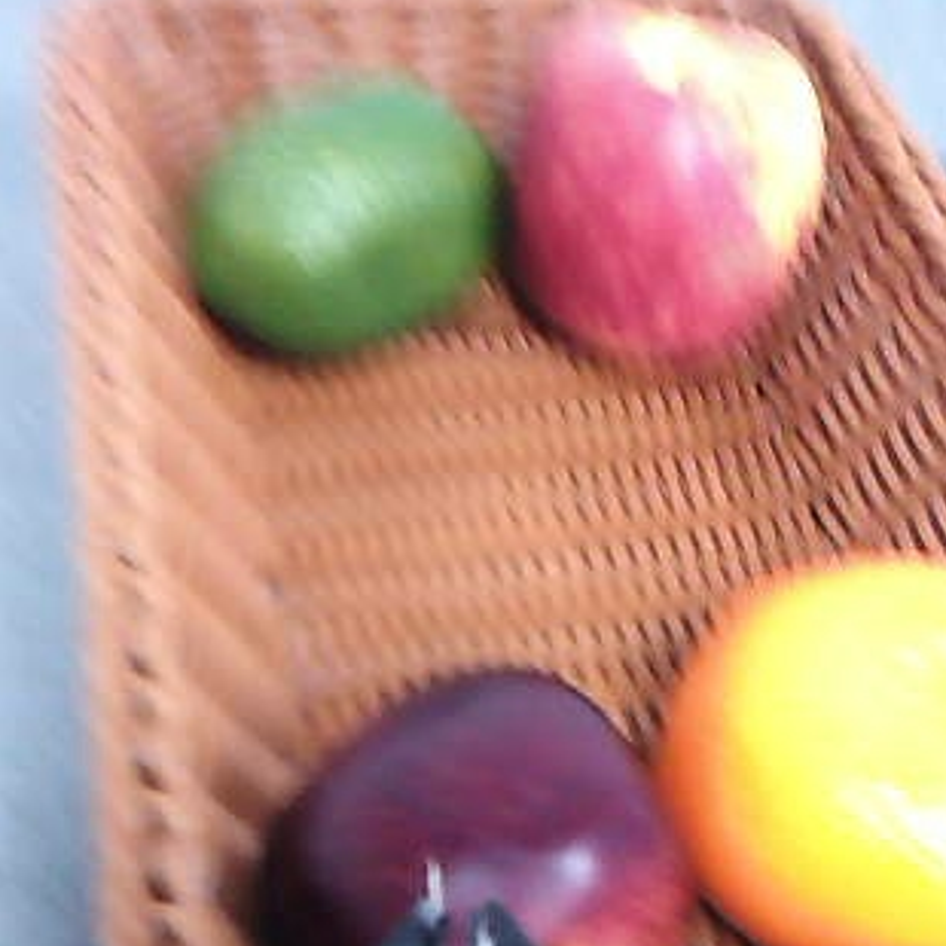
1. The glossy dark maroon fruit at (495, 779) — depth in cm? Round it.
The camera is 20 centimetres from the glossy dark maroon fruit at (495, 779).
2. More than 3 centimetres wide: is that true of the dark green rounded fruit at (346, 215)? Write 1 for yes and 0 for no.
1
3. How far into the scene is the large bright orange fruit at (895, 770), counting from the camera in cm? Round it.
22 centimetres or so.
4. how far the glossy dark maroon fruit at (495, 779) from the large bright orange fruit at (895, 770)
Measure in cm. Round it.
About 6 centimetres apart.
